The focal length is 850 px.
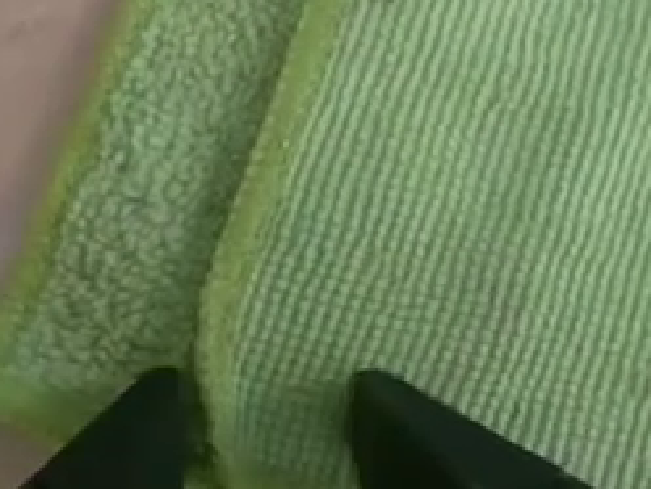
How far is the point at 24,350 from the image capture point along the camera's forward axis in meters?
0.104

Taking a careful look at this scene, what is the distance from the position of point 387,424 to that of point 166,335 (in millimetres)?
31

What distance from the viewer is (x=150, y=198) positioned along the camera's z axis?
109 millimetres

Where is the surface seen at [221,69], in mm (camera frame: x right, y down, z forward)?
(-14, -23, 115)

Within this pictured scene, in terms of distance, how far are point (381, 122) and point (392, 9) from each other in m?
0.016

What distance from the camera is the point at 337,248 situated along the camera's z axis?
11.4cm

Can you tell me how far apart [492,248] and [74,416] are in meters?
0.059

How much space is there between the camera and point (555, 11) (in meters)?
0.127

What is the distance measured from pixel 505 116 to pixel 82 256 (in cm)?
6.0

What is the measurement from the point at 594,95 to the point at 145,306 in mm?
69

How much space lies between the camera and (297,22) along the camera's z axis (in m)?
0.118

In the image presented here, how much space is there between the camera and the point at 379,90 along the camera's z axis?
0.118 meters

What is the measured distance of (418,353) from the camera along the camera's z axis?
11.5 centimetres

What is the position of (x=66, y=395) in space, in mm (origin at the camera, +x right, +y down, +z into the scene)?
(-33, 19, 104)

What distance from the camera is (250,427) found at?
10.9cm

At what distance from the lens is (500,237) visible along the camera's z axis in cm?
11.9

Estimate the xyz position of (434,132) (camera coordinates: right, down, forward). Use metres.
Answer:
(0.014, -0.015, 0.119)

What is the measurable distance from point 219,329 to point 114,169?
2.5cm
